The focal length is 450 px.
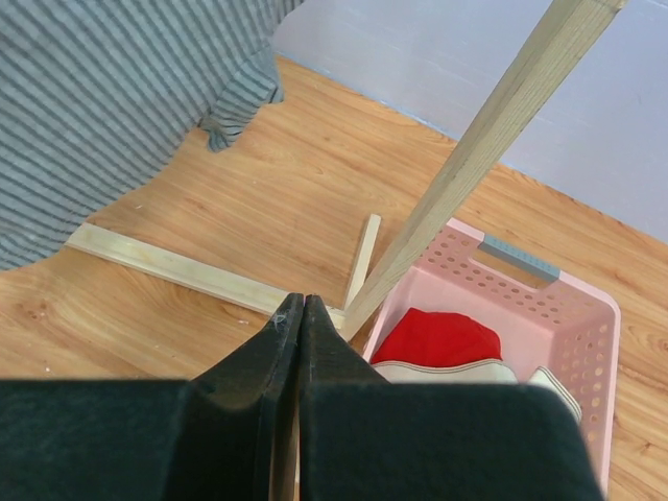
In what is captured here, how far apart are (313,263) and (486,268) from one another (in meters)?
0.176

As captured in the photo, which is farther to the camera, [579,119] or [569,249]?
[569,249]

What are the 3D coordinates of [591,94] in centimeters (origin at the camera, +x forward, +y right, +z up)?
(47.9, 27.3, 16.6)

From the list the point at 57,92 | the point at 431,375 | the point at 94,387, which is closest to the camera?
the point at 94,387

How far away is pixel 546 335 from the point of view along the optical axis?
49.0 cm

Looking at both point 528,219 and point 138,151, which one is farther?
point 528,219

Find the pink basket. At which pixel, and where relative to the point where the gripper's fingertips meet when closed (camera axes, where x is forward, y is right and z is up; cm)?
(552, 314), offset (32.0, 23.6, -4.8)

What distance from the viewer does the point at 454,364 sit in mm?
401

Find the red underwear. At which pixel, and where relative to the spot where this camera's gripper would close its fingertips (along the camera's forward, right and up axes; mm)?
[437, 338], offset (269, 106, -63)

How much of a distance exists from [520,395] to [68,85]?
20.3 cm

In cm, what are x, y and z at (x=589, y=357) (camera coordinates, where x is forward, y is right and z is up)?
(42.5, 24.0, -10.1)

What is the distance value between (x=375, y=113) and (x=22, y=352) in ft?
1.537

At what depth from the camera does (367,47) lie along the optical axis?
54.1cm

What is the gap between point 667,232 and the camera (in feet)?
1.901

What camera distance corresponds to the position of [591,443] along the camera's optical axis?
1.222 ft

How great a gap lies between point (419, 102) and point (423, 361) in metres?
0.336

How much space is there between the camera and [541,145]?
55.2 cm

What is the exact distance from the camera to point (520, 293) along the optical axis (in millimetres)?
464

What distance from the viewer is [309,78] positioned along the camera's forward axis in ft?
1.943
